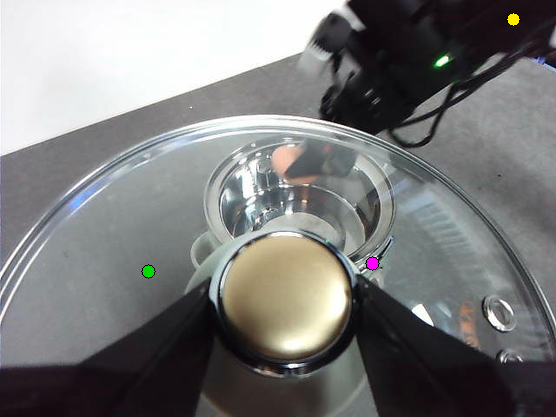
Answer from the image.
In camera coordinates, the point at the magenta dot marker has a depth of 0.47 meters.
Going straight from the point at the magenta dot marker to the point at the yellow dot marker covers 0.29 meters.
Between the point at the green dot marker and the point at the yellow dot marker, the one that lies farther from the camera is the point at the green dot marker.
